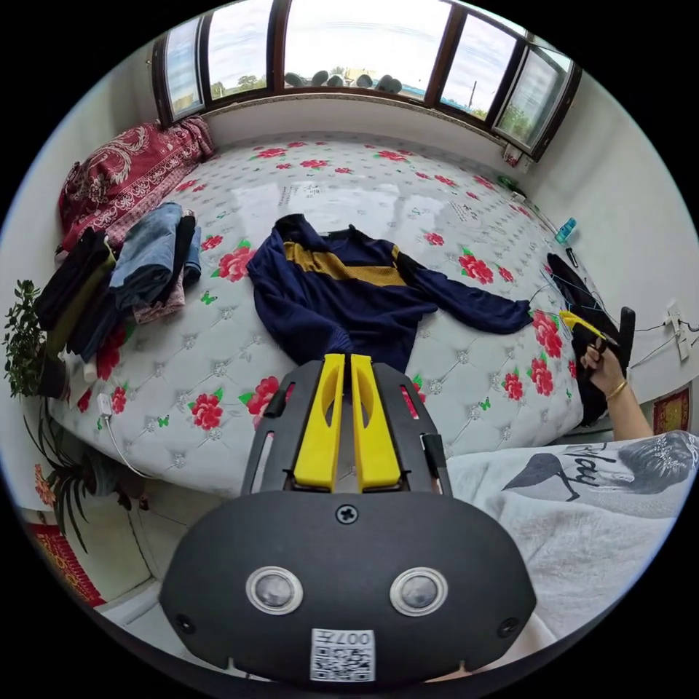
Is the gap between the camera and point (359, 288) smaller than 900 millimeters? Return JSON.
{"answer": true}
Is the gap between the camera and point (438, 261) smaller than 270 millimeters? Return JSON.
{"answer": false}
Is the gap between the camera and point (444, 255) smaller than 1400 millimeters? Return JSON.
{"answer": true}
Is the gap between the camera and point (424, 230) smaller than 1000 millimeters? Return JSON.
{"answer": true}
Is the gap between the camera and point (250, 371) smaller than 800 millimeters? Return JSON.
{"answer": true}
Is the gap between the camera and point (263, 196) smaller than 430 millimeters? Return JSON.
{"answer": false}
